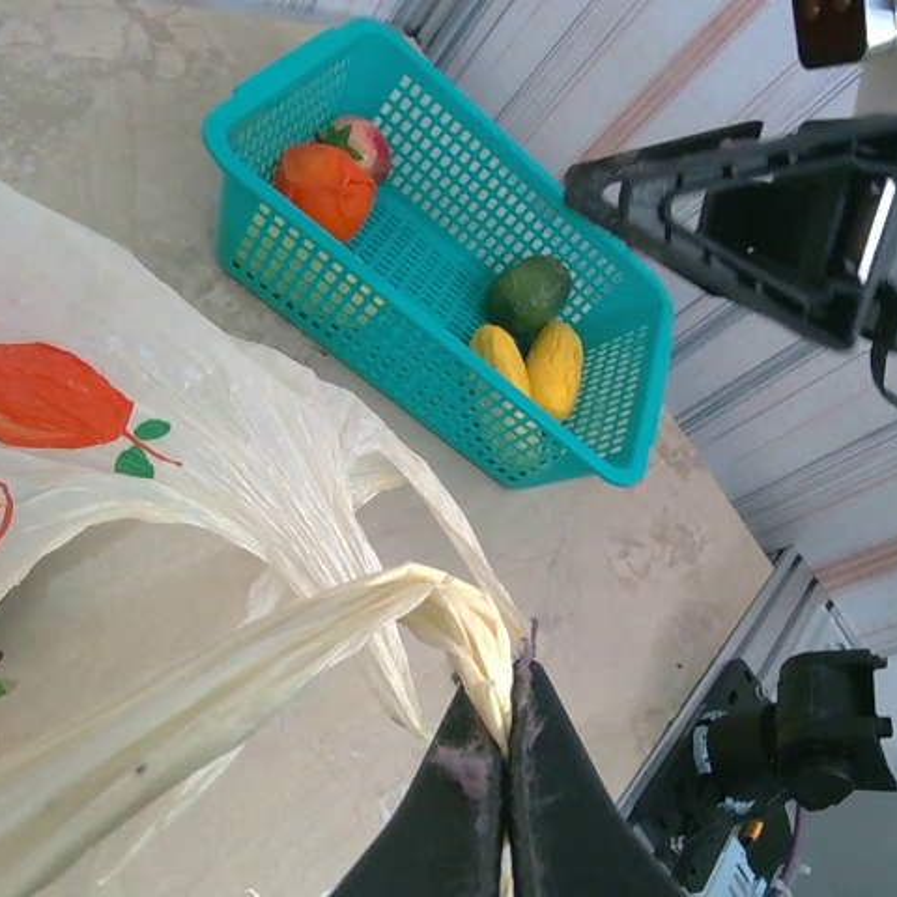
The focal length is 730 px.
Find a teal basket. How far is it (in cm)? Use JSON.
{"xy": [389, 299], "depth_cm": 42.2}
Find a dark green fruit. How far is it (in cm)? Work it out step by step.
Location: (526, 298)
Edge pixels: (500, 279), (559, 308)
Size in pixels = sqrt((559 - 500)^2 + (308 - 279)^2) = 66 px
Actual size: about 5.5 cm
Depth = focal length * actual size / size in pixels = 730 * 5.5 / 66 = 60.8 cm
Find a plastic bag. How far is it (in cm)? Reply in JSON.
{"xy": [73, 400], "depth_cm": 25.1}
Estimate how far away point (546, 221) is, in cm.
63.3
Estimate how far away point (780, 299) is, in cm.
22.0
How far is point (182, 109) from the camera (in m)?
0.544
